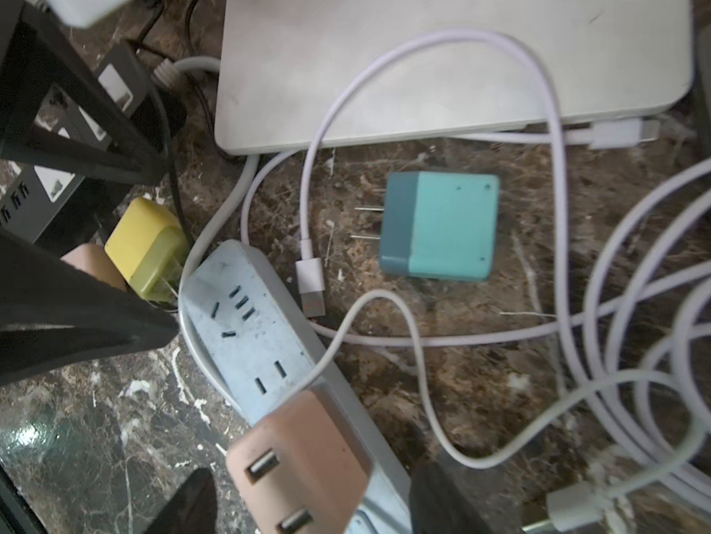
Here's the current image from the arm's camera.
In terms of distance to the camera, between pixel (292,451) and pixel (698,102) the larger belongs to pixel (698,102).
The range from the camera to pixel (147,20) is 24.5 centimetres.
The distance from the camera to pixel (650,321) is 15.8 centimetres.
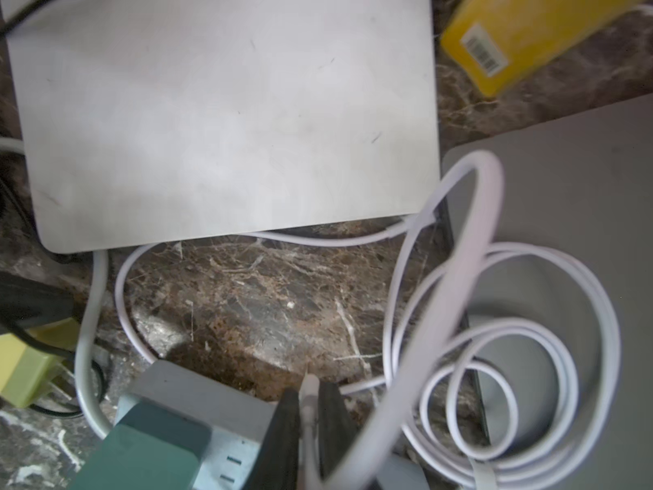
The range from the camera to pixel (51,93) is 13.0 centimetres.
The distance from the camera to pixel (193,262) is 15.8 centimetres.
